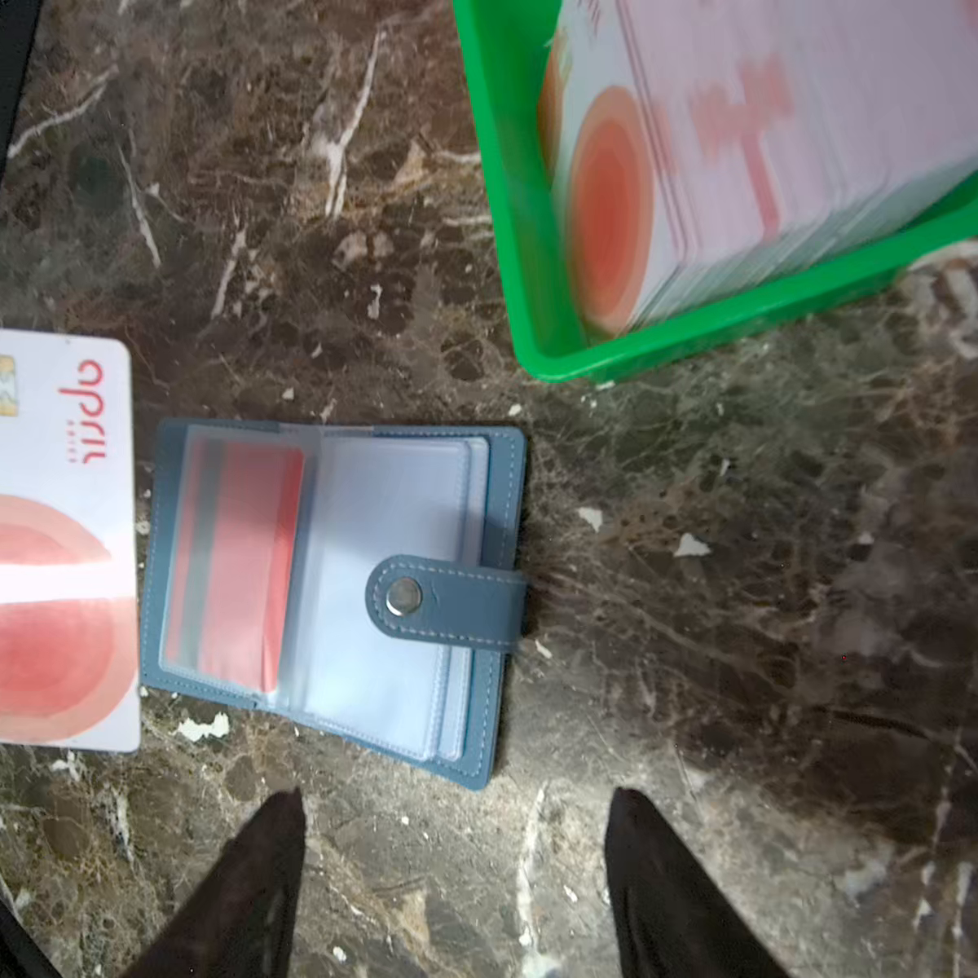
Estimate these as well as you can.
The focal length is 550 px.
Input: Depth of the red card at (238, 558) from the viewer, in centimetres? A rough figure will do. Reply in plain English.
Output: It's 21 centimetres away.
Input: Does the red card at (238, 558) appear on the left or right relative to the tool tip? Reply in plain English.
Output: Left, I think.
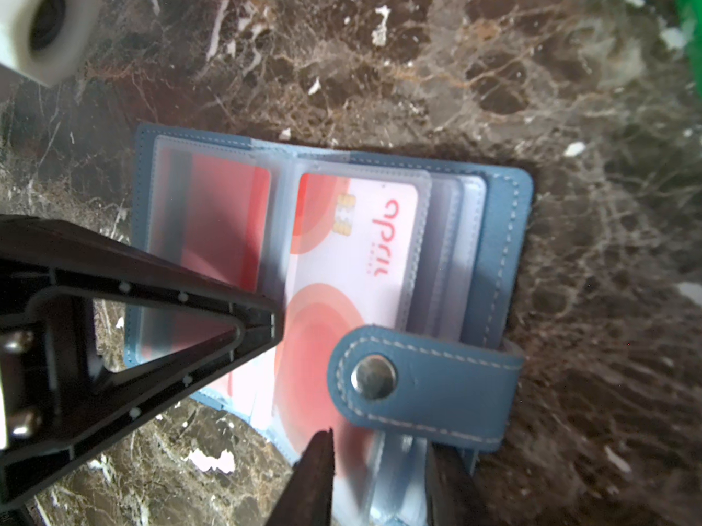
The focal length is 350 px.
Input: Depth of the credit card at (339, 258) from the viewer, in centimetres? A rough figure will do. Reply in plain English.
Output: It's 12 centimetres away.
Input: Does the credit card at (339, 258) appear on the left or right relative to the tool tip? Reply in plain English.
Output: Left, I think.
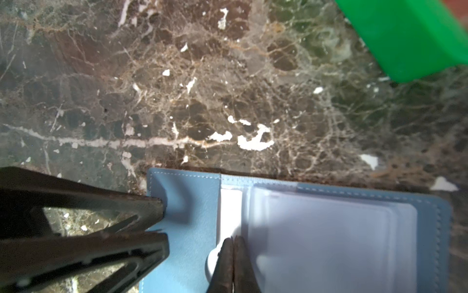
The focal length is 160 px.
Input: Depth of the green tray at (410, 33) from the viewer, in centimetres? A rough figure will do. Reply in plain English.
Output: It's 5 centimetres away.
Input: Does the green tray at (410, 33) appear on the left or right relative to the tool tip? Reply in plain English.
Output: Right, I think.
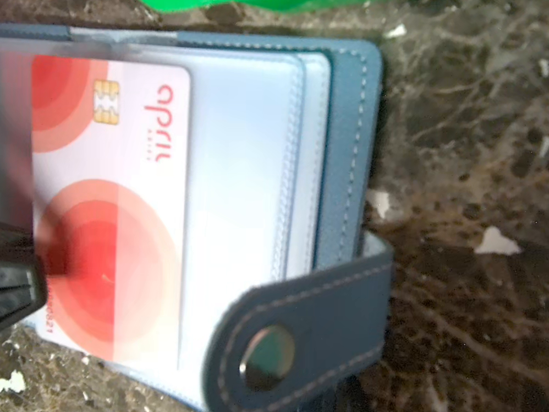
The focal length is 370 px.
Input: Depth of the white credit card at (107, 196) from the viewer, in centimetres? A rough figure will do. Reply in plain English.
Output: It's 11 centimetres away.
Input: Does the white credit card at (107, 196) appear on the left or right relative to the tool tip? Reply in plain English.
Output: Left, I think.
